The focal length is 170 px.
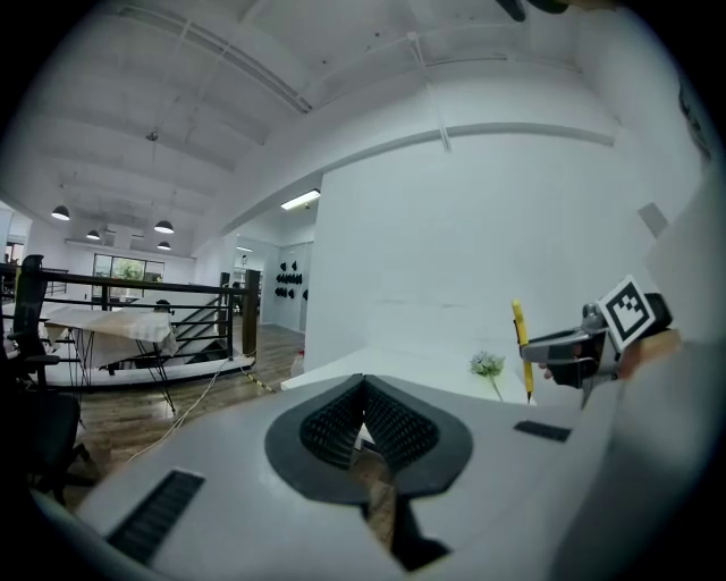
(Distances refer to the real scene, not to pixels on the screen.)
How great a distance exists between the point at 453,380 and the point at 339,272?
933 mm

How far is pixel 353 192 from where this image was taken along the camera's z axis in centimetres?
119.3

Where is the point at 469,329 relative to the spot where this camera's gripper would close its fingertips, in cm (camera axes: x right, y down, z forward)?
(52.8, 14.8, 66.0)

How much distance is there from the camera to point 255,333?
2.115 metres

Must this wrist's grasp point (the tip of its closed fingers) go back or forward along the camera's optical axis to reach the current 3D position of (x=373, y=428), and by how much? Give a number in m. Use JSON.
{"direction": "back", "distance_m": 0.019}

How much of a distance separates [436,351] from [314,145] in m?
2.130

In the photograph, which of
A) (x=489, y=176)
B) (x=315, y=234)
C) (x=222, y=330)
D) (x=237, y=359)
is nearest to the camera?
(x=489, y=176)

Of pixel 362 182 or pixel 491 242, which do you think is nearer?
pixel 491 242

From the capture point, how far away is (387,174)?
1.059m

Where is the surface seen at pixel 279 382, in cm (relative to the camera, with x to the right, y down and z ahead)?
(-97.8, 110.6, 176.7)

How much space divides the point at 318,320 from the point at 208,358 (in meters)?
2.158

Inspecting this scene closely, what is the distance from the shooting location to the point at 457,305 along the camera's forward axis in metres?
0.807

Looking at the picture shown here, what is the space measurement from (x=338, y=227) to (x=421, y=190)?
24.91 inches

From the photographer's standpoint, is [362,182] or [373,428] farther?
[362,182]

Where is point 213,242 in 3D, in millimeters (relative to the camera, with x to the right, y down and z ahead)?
(-4107, -1314, 3780)

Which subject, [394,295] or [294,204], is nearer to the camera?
[394,295]

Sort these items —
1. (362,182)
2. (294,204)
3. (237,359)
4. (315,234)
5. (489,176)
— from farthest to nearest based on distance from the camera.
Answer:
(294,204) → (237,359) → (315,234) → (362,182) → (489,176)

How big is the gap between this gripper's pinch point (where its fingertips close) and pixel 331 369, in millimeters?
655

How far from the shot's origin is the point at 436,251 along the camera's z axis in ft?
2.884

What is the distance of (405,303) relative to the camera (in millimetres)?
947

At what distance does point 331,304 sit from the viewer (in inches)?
47.62

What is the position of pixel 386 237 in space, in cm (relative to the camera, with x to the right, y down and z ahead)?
(14.9, -32.4, 103.5)

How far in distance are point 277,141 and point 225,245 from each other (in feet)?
10.004

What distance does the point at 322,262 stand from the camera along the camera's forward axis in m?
1.283

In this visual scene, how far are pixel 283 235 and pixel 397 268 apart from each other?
498.5 centimetres

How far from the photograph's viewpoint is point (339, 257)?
3.952 ft

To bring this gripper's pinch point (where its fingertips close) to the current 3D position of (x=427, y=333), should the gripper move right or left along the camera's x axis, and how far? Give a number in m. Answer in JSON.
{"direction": "right", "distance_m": 0.340}
